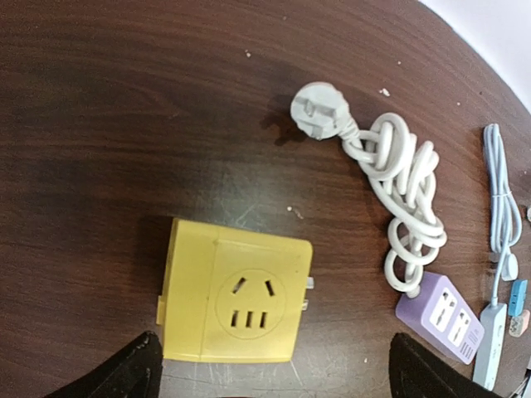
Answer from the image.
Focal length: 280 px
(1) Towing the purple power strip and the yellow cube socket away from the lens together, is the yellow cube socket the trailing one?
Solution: Yes
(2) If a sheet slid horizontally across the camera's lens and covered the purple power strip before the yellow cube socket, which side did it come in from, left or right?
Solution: Right
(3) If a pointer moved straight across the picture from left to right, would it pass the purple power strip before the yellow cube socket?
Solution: No
